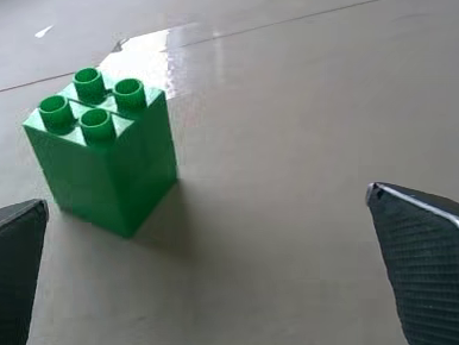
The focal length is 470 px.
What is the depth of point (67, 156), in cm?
15.3
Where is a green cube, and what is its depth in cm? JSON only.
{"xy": [102, 149], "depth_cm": 14.1}
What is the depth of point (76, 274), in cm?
15.7
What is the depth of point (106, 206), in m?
0.16
